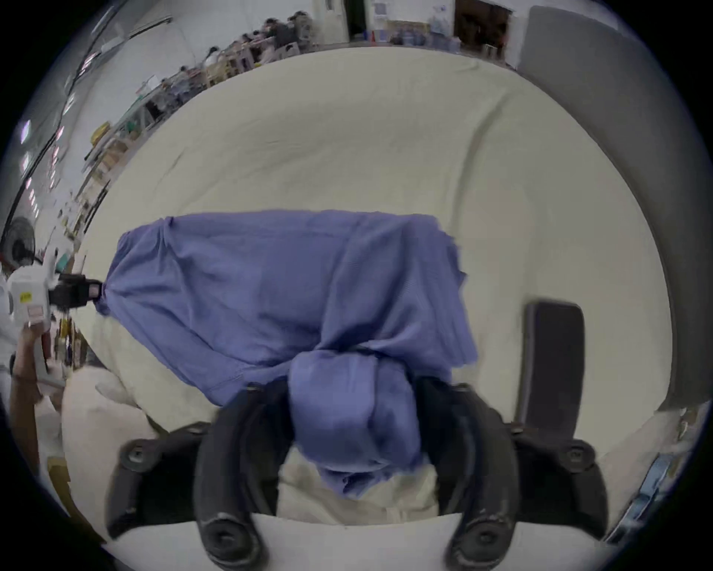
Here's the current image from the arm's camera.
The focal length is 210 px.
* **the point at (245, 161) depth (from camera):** 0.231 metres
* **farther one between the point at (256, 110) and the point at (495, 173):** the point at (256, 110)
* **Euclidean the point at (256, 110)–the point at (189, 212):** 0.283 metres
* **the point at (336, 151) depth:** 0.212 metres
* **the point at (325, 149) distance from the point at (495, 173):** 0.204 metres
